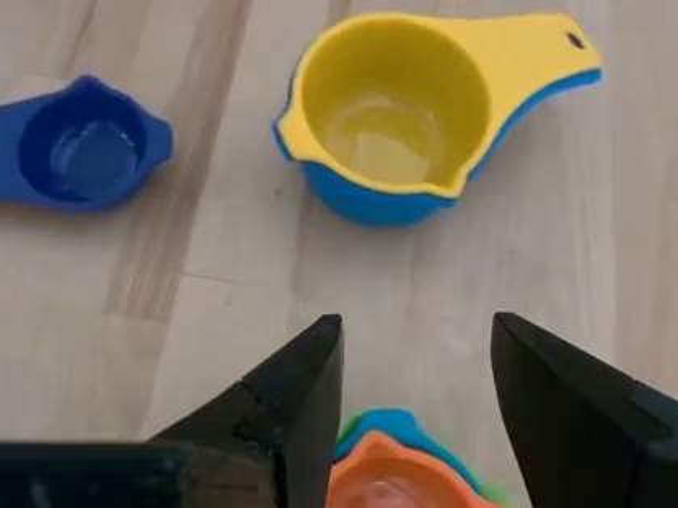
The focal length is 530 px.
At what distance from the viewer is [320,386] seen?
79mm

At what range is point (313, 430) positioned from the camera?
76 mm

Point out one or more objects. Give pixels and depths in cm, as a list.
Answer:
- dark blue cup (69, 142): 22.0 cm

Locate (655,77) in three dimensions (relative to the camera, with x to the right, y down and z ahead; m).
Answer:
(0.166, -0.092, 0.264)

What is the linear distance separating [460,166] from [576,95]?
0.112m

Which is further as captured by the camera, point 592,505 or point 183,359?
point 183,359

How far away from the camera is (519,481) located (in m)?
0.201

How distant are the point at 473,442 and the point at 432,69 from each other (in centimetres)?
15.1

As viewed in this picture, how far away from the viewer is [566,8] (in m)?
0.273

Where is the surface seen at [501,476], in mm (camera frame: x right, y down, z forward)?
(63, 86, 201)

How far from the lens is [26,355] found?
204mm

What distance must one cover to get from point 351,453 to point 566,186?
0.526 feet

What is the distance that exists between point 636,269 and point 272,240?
0.163 m

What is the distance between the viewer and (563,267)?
0.229 metres

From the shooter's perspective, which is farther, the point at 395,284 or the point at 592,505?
the point at 395,284

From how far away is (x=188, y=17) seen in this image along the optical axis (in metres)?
0.254

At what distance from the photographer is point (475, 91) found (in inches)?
7.97

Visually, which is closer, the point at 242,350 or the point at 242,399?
the point at 242,399
